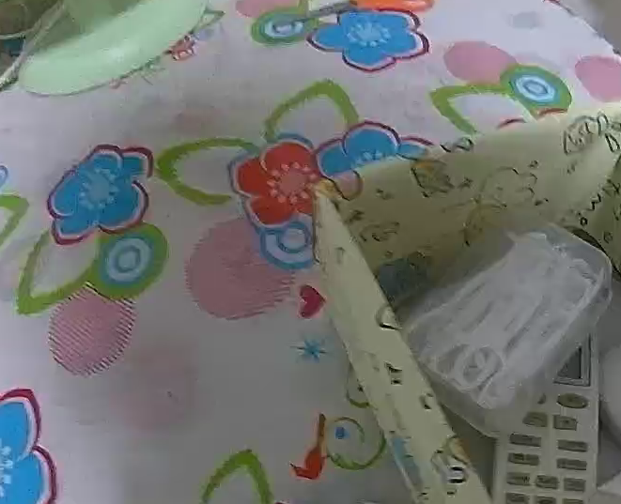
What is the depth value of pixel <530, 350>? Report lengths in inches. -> 8.3 inches
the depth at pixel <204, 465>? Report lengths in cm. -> 25.1 centimetres
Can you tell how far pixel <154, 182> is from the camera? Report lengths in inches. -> 14.0 inches
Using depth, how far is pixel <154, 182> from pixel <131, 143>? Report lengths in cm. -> 4.8 centimetres
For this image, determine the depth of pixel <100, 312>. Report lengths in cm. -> 30.6 centimetres
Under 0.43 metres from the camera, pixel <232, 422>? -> yes
